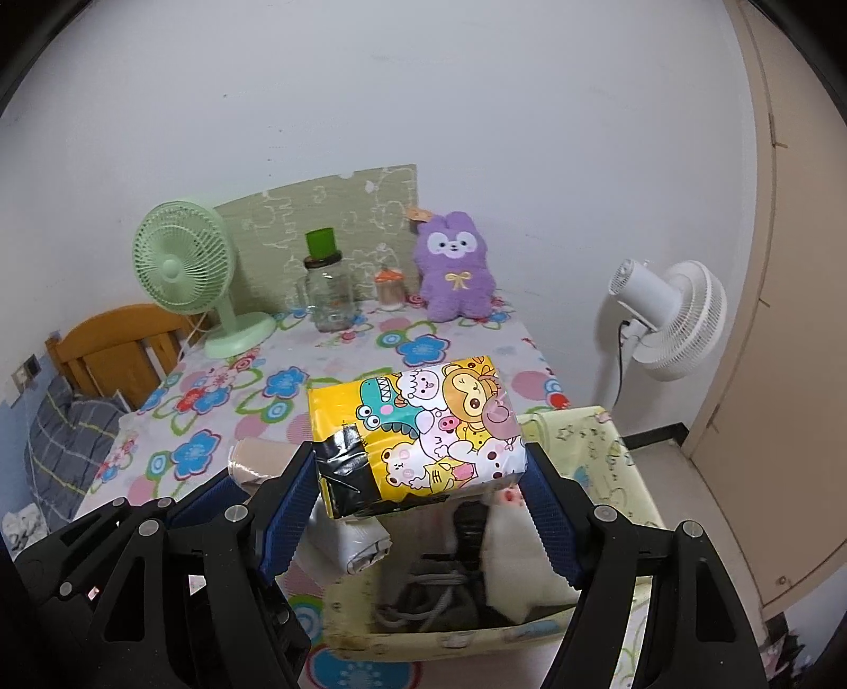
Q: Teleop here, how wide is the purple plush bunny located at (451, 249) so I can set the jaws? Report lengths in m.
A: ~0.120 metres
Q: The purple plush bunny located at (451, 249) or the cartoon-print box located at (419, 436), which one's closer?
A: the cartoon-print box
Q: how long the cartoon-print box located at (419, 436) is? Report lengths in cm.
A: ~7.2 centimetres
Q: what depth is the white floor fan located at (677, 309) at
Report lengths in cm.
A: ~51.6 centimetres
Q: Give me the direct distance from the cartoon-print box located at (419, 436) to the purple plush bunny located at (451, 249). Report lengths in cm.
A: ~50.8 centimetres
